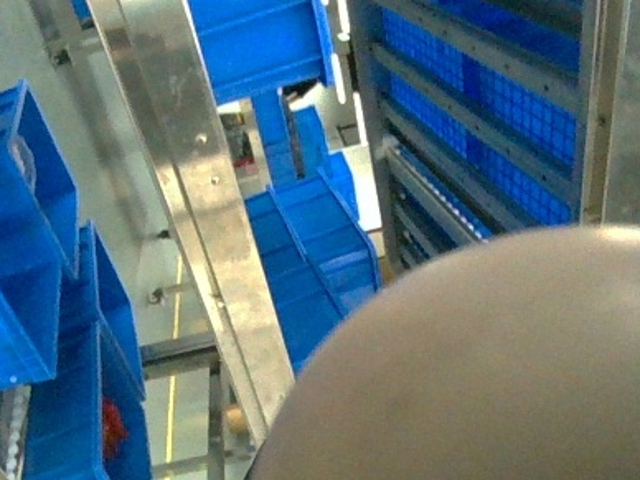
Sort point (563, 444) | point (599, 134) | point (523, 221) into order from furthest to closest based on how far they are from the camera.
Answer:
point (523, 221), point (599, 134), point (563, 444)

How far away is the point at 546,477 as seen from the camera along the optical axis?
0.210 ft

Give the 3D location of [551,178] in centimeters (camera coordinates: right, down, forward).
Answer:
(35.9, -9.3, 108.4)

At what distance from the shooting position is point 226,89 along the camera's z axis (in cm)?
83.3

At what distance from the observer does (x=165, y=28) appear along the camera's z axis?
29.74 inches

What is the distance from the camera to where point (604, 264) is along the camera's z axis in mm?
79

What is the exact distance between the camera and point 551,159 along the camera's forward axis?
1.114 m

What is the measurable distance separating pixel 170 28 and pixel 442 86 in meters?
0.805

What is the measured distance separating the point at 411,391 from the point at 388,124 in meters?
1.809

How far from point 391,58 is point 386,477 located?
167.6 centimetres

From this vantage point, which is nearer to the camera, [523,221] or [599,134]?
[599,134]

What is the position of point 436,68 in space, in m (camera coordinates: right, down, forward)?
(0.245, -0.364, 1.493)

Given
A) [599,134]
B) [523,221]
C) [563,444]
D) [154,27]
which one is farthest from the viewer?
[523,221]

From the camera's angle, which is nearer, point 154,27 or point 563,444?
point 563,444

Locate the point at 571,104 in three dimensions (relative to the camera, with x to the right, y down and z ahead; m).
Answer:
(0.340, -0.182, 0.958)

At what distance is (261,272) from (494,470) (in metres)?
0.877

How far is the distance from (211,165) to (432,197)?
3.138ft

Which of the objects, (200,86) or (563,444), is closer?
(563,444)

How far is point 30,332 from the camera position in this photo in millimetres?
1235

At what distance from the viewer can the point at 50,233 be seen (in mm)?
1425

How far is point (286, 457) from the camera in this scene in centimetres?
8.0

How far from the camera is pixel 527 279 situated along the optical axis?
81 mm

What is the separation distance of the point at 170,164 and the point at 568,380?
2.646 ft
